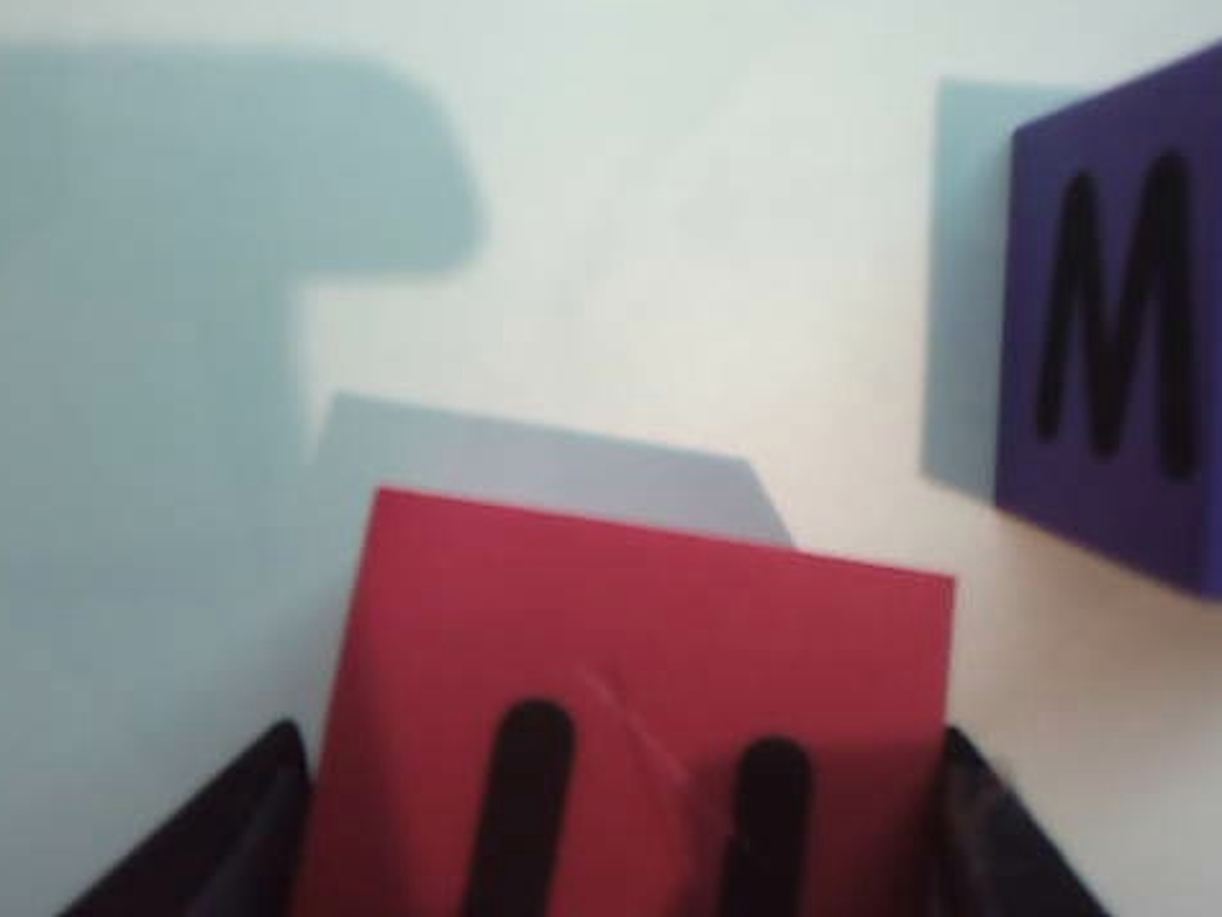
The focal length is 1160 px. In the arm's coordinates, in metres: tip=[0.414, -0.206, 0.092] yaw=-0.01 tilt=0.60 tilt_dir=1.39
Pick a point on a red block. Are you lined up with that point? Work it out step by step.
Red block: pixel (689, 648)
Where the gripper would land if lowered vertically: (616, 765)
Error right in the image: about 0.006 m
Error up in the image: about 0.009 m
Image right, in the arm's axes = (cos(yaw), sin(yaw)) = (cos(-0.01), sin(-0.01)) = (1.000, -0.010)
Image up, in the arm's axes = (-sin(yaw), cos(yaw)) = (0.010, 1.000)
Move = error right * image right + error up * image up = 0.006 * (1.000, -0.010) + 0.009 * (0.010, 1.000) = (0.006, 0.009) m
New position = tip + move = (0.414, -0.206) + (0.006, 0.009) = (0.420, -0.197) m
Distance to move = sqrt(0.006^2 + 0.009^2) = 0.011 m
Lined up (within 0.02 m)? 0.011 < 0.02, so yes
